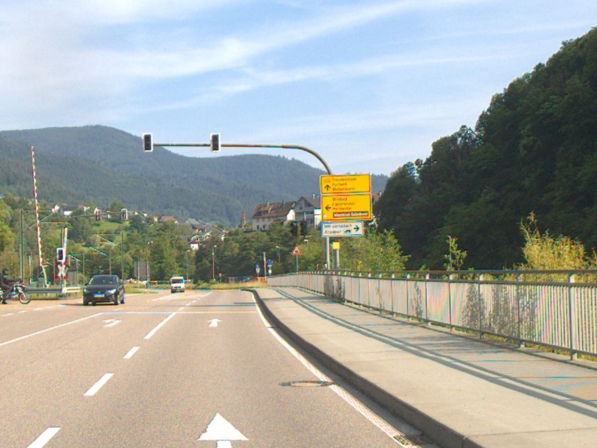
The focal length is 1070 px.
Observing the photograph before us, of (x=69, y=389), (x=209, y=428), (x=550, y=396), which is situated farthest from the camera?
(x=69, y=389)

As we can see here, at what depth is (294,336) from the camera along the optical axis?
82.7 ft

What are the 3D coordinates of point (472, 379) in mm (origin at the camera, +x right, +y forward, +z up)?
(2170, 13452, -1853)

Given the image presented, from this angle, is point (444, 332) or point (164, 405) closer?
point (164, 405)

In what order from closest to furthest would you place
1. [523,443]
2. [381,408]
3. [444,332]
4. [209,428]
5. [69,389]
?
[523,443] < [209,428] < [381,408] < [69,389] < [444,332]

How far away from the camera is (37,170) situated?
214 feet

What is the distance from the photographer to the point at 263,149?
47.4 meters

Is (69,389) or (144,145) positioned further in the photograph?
(144,145)

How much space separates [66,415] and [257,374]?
543 cm

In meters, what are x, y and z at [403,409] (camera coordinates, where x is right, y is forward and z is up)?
(1.13, 11.56, -1.90)

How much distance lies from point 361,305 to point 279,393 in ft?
73.1

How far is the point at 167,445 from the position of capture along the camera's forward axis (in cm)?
972

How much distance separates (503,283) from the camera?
65.4 feet

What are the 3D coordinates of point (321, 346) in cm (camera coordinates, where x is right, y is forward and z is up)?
(44, 2073, -226)

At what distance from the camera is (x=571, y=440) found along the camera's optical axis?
867 cm

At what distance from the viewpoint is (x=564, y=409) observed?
10.4 meters

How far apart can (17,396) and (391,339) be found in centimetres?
966

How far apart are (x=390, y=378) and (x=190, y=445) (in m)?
4.99

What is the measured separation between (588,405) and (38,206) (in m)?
57.5

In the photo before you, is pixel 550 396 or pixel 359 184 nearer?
pixel 550 396

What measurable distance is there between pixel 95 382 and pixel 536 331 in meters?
6.78

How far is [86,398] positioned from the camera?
44.1 ft

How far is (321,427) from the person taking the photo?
11.0 meters
